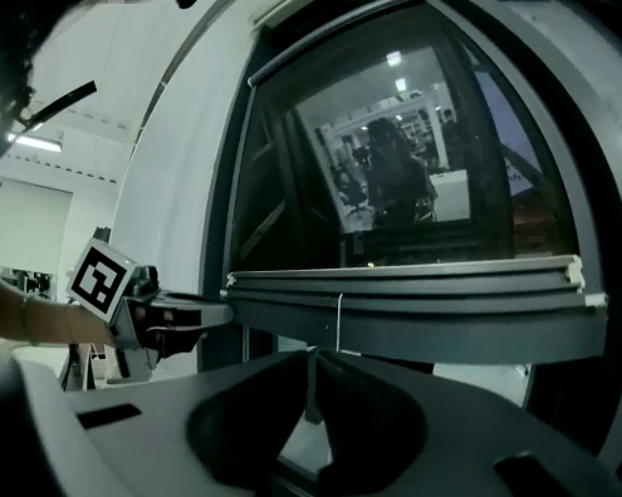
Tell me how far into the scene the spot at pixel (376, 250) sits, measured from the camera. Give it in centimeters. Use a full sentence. In this image, the depth of the spot at pixel (376, 250) is roughly 28.5 centimeters.
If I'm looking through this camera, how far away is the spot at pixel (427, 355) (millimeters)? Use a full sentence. The spot at pixel (427, 355) has a depth from the camera of 201 millimeters.
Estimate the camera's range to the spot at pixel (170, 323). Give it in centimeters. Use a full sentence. The spot at pixel (170, 323) is at a depth of 16.5 centimeters.
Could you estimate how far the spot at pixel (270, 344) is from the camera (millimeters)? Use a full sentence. Looking through the camera, the spot at pixel (270, 344) is about 576 millimeters away.
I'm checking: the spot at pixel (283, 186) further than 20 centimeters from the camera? Yes
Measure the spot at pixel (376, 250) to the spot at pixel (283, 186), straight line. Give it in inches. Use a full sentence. The direct distance between the spot at pixel (376, 250) and the spot at pixel (283, 186) works out to 10.2 inches.
